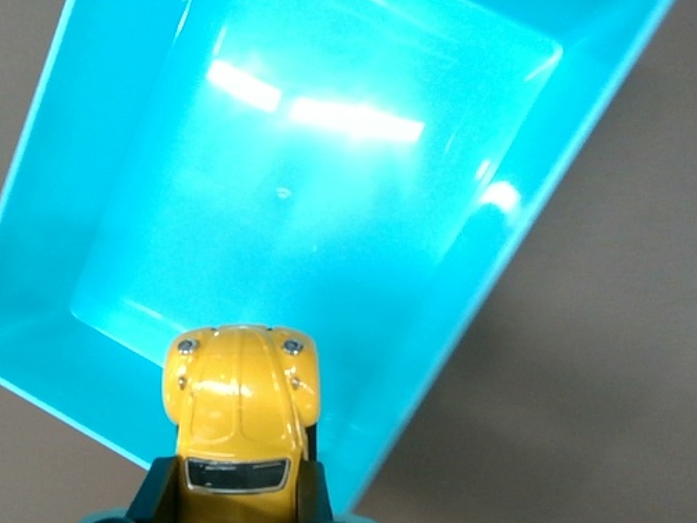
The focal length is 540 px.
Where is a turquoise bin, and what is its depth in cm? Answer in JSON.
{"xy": [323, 153], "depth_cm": 34.6}
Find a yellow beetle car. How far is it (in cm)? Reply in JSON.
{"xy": [240, 385], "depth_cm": 15.9}
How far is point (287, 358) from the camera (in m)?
0.166
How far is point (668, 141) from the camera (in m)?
0.304
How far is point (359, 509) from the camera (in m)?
0.390
